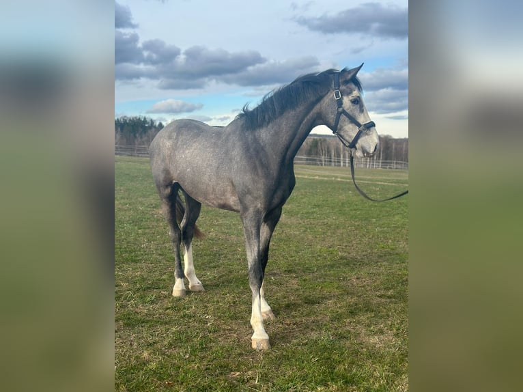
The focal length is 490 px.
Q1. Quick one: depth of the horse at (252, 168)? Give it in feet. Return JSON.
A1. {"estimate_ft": 12.1}

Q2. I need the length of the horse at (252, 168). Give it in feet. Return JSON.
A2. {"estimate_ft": 7.4}

